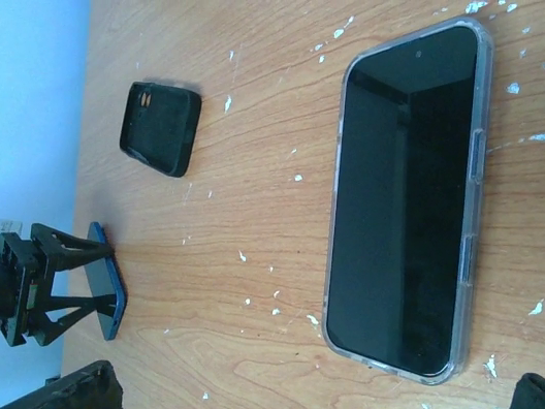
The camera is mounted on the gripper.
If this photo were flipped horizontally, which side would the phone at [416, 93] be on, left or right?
Left

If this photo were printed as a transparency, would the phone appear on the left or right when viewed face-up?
Right

